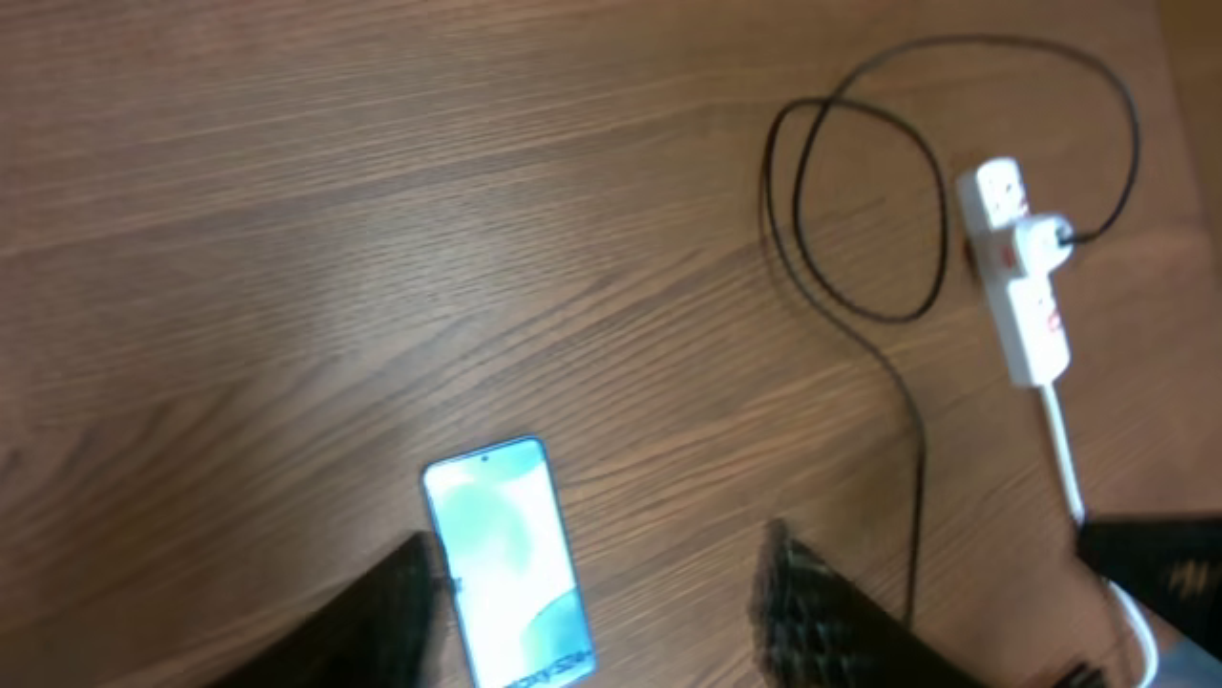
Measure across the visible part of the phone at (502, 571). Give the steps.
Real size ≈ 7.1 cm
Edges: (453, 584), (568, 555)
Size in pixels = √((568 − 453)² + (584 − 555)²) = 119 px
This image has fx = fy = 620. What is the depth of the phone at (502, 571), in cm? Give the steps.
Distance from the camera = focal length × real size ÷ size in pixels = 620 × 7.1 ÷ 119 = 37.0 cm
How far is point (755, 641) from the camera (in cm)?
45.5
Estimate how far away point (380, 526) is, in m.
0.357
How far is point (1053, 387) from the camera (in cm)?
60.7
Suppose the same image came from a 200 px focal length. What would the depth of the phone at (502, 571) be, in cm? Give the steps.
Distance from the camera = focal length × real size ÷ size in pixels = 200 × 7.1 ÷ 119 = 11.9 cm
